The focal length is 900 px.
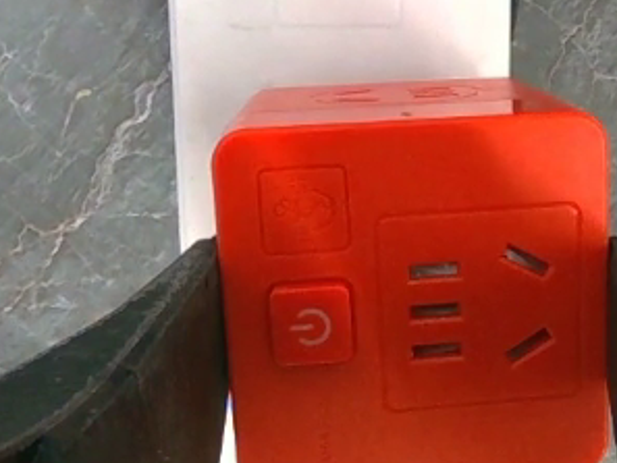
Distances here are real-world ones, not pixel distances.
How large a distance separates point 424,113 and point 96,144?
0.136 m

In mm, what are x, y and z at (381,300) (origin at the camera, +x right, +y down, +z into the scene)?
(11, 10, 134)

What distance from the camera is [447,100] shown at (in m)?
0.149

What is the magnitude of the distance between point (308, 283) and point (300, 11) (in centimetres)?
8.9

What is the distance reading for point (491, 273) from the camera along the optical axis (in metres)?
0.132

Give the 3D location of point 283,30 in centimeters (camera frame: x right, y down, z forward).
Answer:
(-0.5, -4.6, 20.4)

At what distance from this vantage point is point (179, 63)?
0.209 meters

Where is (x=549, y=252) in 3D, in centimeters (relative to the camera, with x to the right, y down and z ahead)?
(3.6, 0.3, 13.1)

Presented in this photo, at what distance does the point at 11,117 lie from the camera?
0.249 m

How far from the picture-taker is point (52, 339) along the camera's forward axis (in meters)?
0.263

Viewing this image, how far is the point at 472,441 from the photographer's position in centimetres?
13.9

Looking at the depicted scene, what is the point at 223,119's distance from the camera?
8.30 inches

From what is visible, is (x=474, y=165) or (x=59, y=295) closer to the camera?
(x=474, y=165)

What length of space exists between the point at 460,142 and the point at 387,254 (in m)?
0.019

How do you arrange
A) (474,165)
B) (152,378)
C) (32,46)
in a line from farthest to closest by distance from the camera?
(32,46) → (474,165) → (152,378)

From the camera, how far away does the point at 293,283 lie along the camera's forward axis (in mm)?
134

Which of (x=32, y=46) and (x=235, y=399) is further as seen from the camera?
(x=32, y=46)

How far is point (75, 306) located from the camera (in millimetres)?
260

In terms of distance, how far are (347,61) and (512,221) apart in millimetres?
86

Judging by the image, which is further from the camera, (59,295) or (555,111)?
(59,295)

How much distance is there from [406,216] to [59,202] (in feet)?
0.481

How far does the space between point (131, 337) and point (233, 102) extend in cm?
11.1

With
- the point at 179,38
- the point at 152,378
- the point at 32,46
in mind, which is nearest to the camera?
the point at 152,378
